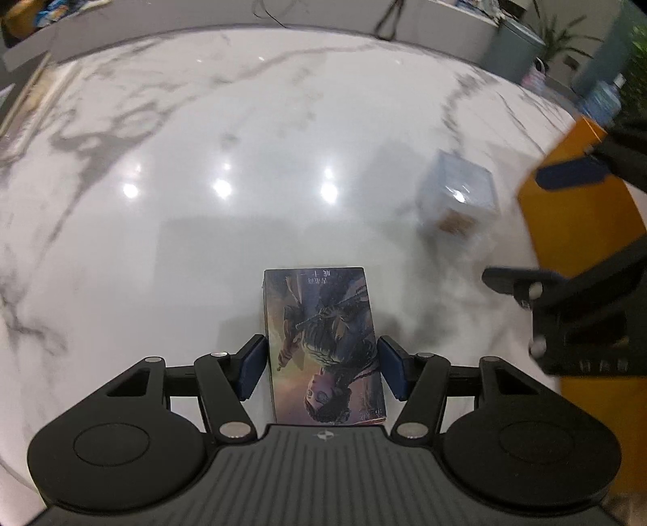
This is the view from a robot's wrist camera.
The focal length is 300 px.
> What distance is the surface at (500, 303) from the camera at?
8.1 in
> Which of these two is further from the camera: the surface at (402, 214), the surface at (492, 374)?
The surface at (402, 214)
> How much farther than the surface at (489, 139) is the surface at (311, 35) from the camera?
1.9 in
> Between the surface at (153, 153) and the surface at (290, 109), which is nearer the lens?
The surface at (153, 153)
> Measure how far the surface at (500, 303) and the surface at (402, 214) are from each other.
4.1 in
